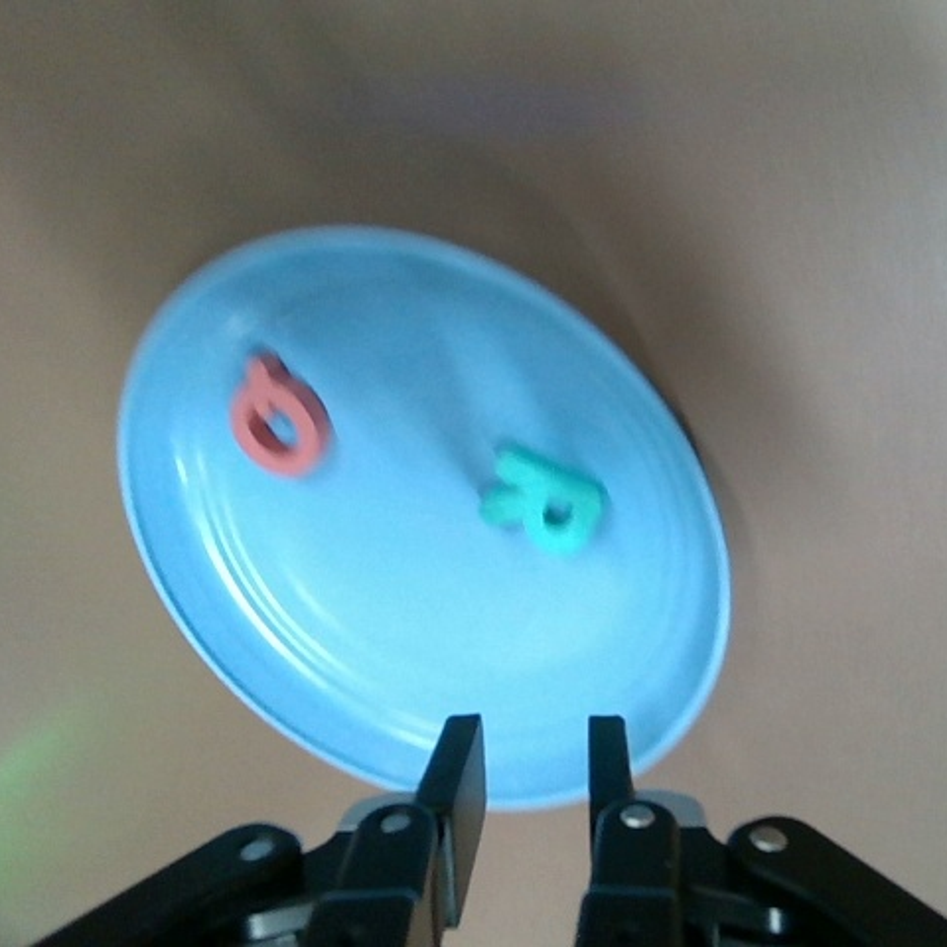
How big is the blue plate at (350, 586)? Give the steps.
True size ≈ 19.0 cm
Edge pixels: (150, 328), (700, 709)
Size in pixels = √((700 - 150)² + (709 - 328)²) = 669 px
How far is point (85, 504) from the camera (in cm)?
28.7
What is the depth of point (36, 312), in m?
0.25
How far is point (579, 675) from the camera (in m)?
0.25
